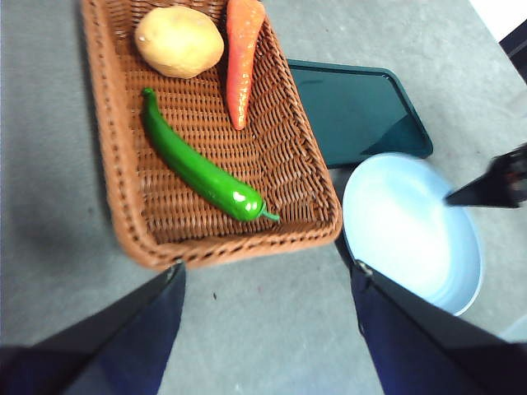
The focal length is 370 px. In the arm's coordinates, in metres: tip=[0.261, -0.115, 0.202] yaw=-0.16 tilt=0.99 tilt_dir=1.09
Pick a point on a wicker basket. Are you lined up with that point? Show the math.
Wicker basket: pixel (165, 225)
Going straight down, the gripper lands at: (160, 357)
Gap right in the image ≈ -0.015 m
Gap up in the image ≈ 0.099 m
Image right, in the arm's axes = (cos(yaw), sin(yaw)) = (cos(-0.16), sin(-0.16)) = (0.987, -0.159)
Image up, in the arm's axes = (-sin(yaw), cos(yaw)) = (0.159, 0.987)
Move = gap right · image right + gap up · image up = -0.015 · (0.987, -0.159) + 0.099 · (0.159, 0.987) = (0.001, 0.100) m
Goal = tip + move = (0.261, -0.115) + (0.001, 0.100) = (0.262, -0.015) m
Length of the move = √(0.001² + 0.100²) = 0.100 m
Lined up (within 0.02 m)? 0.100 ≥ 0.02, so no
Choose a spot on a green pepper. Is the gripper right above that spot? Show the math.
Green pepper: pixel (231, 195)
Going straight down, the gripper lands at: (160, 357)
Gap right in the image ≈ 0.031 m
Gap up in the image ≈ 0.122 m
Image right, in the arm's axes = (cos(yaw), sin(yaw)) = (cos(-0.16), sin(-0.16)) = (0.987, -0.159)
Image up, in the arm's axes = (-sin(yaw), cos(yaw)) = (0.159, 0.987)
Move = gap right · image right + gap up · image up = 0.031 · (0.987, -0.159) + 0.122 · (0.159, 0.987) = (0.050, 0.115) m
Goal = tip + move = (0.261, -0.115) + (0.050, 0.115) = (0.311, 0.000) m
Length of the move = √(0.050² + 0.115²) = 0.125 m
Lined up (within 0.02 m)? 0.125 ≥ 0.02, so no
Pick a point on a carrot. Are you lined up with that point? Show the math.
Carrot: pixel (245, 14)
Going straight down, the gripper lands at: (160, 357)
Gap right in the image ≈ 0.021 m
Gap up in the image ≈ 0.319 m
Image right, in the arm's axes = (cos(yaw), sin(yaw)) = (cos(-0.16), sin(-0.16)) = (0.987, -0.159)
Image up, in the arm's axes = (-sin(yaw), cos(yaw)) = (0.159, 0.987)
Move = gap right · image right + gap up · image up = 0.021 · (0.987, -0.159) + 0.319 · (0.159, 0.987) = (0.071, 0.312) m
Goal = tip + move = (0.261, -0.115) + (0.071, 0.312) = (0.332, 0.197) m
Length of the move = √(0.071² + 0.312²) = 0.320 m
Lined up (within 0.02 m)? 0.320 ≥ 0.02, so no
